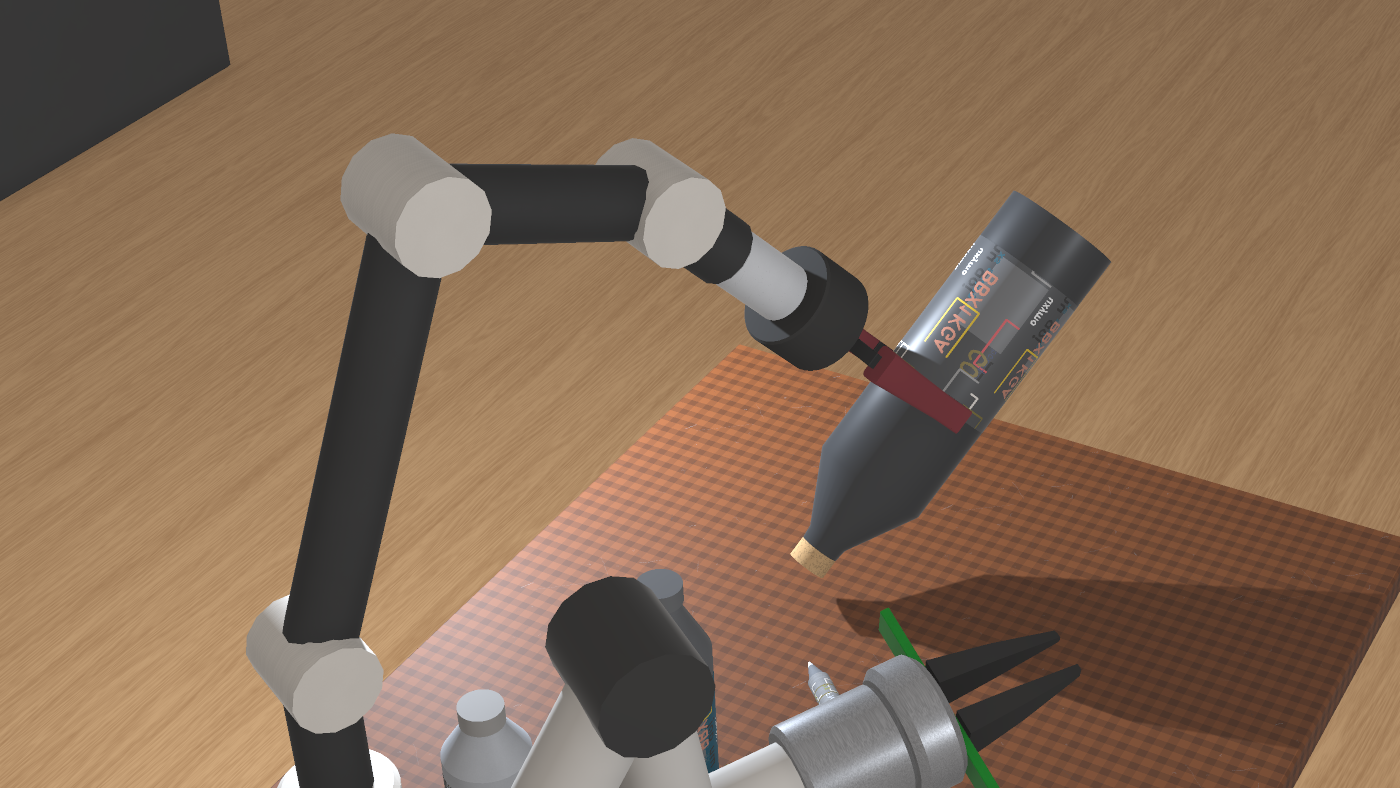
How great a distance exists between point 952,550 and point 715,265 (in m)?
0.37

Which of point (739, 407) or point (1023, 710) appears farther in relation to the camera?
point (739, 407)

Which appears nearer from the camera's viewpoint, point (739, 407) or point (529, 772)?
point (529, 772)

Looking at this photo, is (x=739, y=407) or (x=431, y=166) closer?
(x=431, y=166)

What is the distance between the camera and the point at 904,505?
1604mm

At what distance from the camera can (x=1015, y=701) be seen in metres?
1.23

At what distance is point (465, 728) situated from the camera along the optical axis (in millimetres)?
1383

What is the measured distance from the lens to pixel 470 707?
1386mm

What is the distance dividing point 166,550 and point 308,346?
49.5 cm

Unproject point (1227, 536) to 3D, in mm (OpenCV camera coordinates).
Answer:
(402, 109, 1696)

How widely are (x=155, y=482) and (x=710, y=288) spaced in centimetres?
88.1

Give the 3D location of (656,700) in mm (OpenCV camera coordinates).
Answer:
(-21, 150, 1088)

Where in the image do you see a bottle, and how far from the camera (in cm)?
[961,360], 158.4 cm

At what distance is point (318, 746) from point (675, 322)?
192.9cm

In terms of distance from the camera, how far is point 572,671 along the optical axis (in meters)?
1.10

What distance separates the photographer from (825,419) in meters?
1.85

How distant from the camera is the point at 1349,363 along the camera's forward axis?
123.30 inches

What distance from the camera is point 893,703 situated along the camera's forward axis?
3.962 feet
